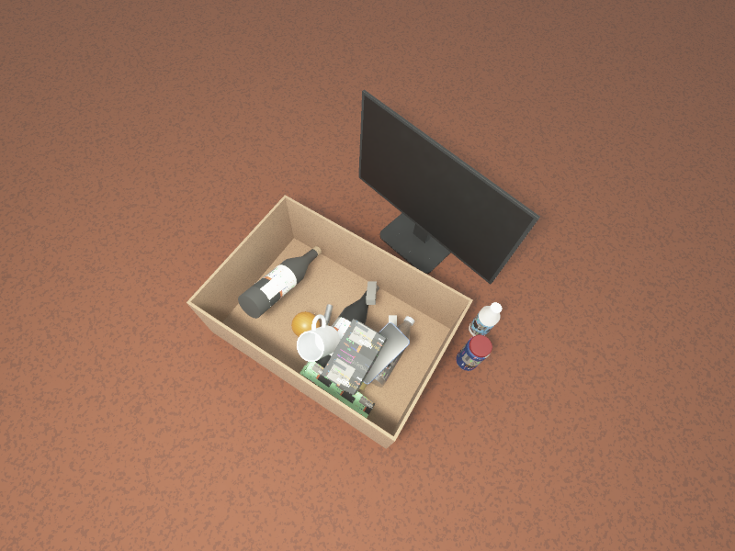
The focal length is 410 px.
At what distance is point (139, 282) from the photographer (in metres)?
1.28

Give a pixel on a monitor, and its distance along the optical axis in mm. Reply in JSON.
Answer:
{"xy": [436, 197], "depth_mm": 1151}

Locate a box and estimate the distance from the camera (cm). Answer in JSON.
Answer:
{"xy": [354, 356], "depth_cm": 99.2}

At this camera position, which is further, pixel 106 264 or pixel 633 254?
pixel 633 254

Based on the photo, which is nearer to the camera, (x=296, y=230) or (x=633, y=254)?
(x=296, y=230)

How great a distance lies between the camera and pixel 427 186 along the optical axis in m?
1.15

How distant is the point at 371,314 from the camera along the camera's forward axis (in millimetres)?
1261

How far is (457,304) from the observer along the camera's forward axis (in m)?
1.11

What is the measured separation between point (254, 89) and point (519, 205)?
1250mm

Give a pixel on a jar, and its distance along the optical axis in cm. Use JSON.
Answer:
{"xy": [474, 353], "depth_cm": 106.9}

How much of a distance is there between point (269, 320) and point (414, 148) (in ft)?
2.12

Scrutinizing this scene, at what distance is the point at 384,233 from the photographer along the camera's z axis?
4.549ft

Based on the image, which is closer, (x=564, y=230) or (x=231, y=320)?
(x=231, y=320)

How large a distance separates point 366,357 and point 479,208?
47.1 cm

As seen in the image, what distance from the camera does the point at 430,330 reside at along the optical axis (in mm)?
1247

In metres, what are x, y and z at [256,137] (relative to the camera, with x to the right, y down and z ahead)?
(-0.421, -0.526, 1.568)

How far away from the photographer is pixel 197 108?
5.315 feet

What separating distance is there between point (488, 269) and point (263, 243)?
65.8cm

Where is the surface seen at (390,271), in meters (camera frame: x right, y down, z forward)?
(0.064, -0.012, 1.175)

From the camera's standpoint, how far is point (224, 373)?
45.80 inches

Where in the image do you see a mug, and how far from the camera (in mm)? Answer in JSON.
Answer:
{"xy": [313, 343], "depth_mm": 1117}
